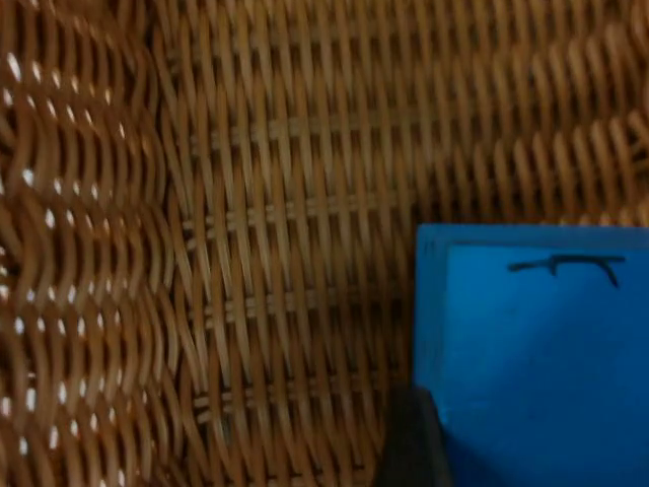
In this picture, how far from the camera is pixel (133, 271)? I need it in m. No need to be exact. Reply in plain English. Looking through the camera, pixel (133, 271) is about 0.15 m away.
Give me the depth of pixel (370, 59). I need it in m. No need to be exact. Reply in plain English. Pixel (370, 59) is at a depth of 0.17 m.
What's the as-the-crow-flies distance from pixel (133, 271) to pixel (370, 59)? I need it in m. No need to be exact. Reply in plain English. As the crow flies, pixel (133, 271) to pixel (370, 59) is 0.09 m.
